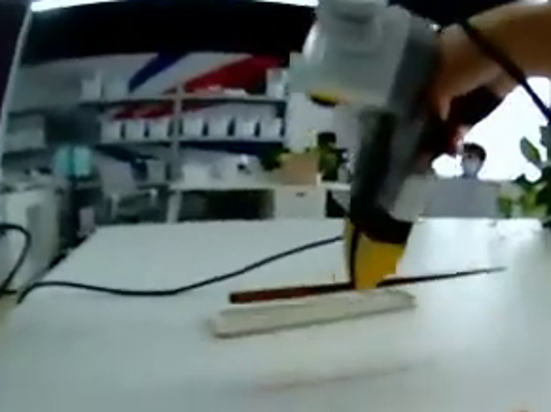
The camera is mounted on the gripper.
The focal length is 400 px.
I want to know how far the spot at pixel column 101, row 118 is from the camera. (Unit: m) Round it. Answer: In camera coordinates, the spot at pixel column 101, row 118 has a depth of 4.76 metres.
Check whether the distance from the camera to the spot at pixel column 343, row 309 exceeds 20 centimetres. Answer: yes
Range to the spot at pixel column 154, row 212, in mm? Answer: The camera sees the spot at pixel column 154, row 212 at a depth of 4105 millimetres.
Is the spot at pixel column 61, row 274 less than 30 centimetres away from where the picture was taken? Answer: no
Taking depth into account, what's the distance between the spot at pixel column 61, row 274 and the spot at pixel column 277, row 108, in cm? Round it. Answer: The direct distance between the spot at pixel column 61, row 274 and the spot at pixel column 277, row 108 works out to 489 centimetres.
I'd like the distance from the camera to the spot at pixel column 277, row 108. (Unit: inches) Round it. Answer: The depth of the spot at pixel column 277, row 108 is 207 inches.
